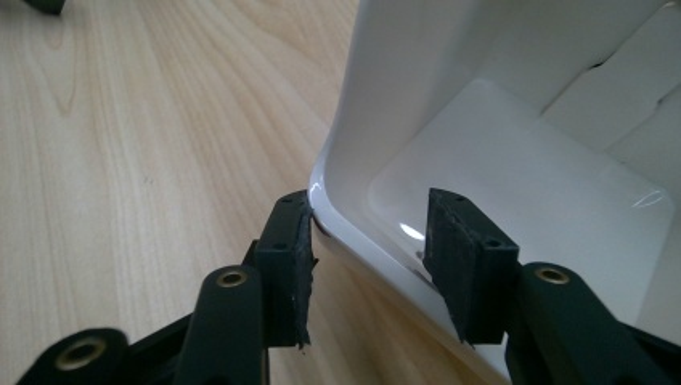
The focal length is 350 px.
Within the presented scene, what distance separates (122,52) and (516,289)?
22.8 cm

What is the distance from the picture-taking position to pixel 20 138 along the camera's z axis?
0.167 metres

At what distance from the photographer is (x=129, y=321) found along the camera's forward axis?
5.37 inches

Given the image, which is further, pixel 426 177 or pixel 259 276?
pixel 426 177

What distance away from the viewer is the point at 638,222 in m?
0.187

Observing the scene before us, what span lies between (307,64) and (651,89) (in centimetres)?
17.8

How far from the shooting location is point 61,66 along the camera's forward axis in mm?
189

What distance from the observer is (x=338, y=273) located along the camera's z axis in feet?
0.503

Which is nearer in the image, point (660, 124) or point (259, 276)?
point (259, 276)

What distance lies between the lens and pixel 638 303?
16.8 cm

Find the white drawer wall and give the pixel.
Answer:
(386, 105)

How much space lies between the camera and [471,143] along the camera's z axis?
0.199 metres

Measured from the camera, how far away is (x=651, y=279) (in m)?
0.174

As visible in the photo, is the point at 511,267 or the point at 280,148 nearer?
the point at 511,267

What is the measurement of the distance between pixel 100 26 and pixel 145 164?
0.105 meters

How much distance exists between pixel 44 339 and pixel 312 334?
0.101 metres

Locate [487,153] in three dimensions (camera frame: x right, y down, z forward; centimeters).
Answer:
(8.3, -2.2, 19.7)

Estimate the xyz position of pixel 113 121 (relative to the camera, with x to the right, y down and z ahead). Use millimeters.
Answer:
(-115, -36, 177)
